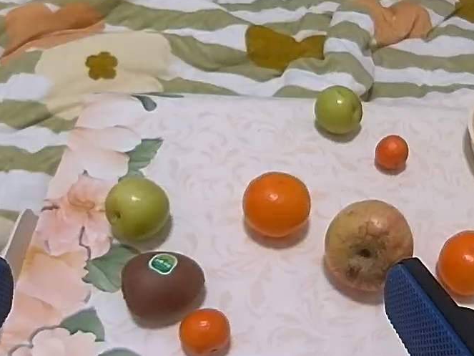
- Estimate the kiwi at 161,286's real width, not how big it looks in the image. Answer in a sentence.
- That'd be about 6.2 cm.
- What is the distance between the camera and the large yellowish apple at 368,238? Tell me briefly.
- 30.3 cm.
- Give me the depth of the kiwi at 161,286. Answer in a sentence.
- It's 30.7 cm away.
